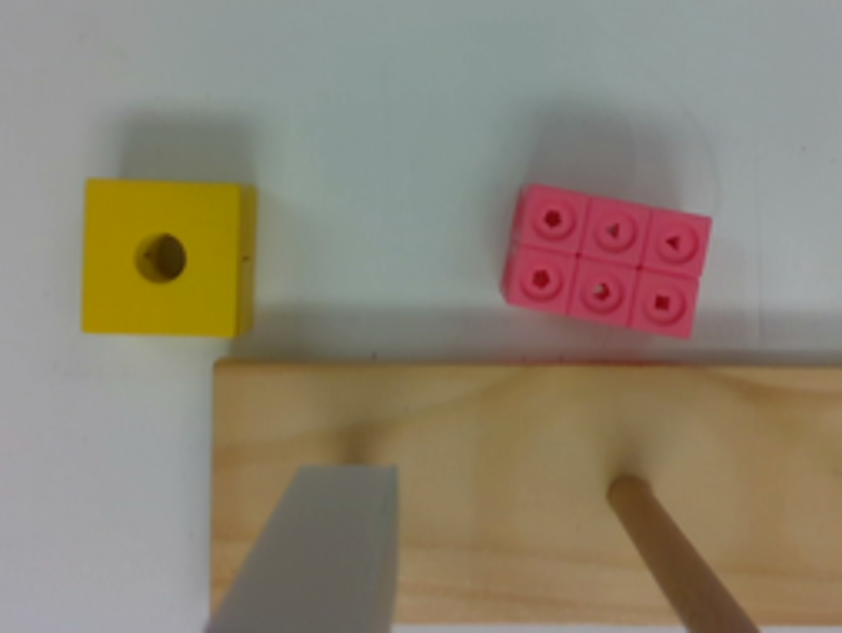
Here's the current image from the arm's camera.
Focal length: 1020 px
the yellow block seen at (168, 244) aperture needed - 5.2 cm
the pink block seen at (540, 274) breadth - 2.0 cm
